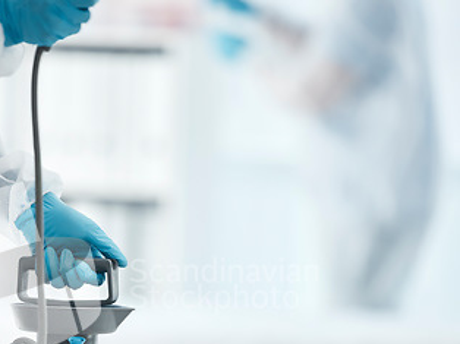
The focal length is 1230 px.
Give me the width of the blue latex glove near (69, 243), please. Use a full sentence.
The breadth of the blue latex glove near (69, 243) is about 0.3 feet.
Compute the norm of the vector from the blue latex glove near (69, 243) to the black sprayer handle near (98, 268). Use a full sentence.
Taking depth into account, the blue latex glove near (69, 243) and the black sprayer handle near (98, 268) are 0.3 feet apart.
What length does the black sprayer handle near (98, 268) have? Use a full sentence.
The longest side of the black sprayer handle near (98, 268) is approximately 0.4 feet.
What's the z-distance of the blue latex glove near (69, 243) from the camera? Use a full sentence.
From the viewpoint of this photo, the blue latex glove near (69, 243) is 5.3 feet away.
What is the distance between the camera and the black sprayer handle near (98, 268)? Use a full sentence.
The camera depth at the black sprayer handle near (98, 268) is 5.1 feet.
